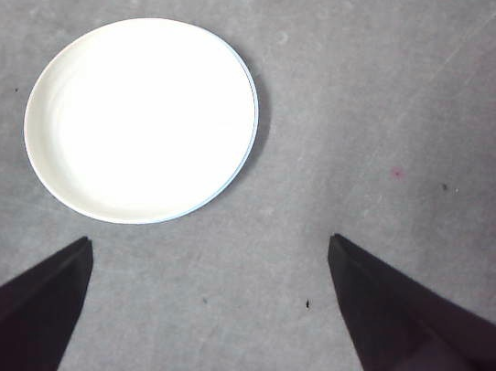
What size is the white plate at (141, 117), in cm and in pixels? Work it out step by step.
Physical size ≈ 21.1 cm
Edge pixels: (25, 121), (256, 121)
Size in pixels = 256 - 25 = 231 px
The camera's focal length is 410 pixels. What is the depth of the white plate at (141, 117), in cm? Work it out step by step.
Distance = focal length * physical size / size in pixels = 410 * 21.1 / 231 = 37.5 cm
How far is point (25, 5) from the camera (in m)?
0.47
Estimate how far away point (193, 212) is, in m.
0.36
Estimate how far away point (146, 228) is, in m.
0.36
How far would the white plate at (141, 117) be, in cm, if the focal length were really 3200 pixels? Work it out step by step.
Distance = focal length * physical size / size in pixels = 3200 * 21.1 / 231 = 292.3 cm
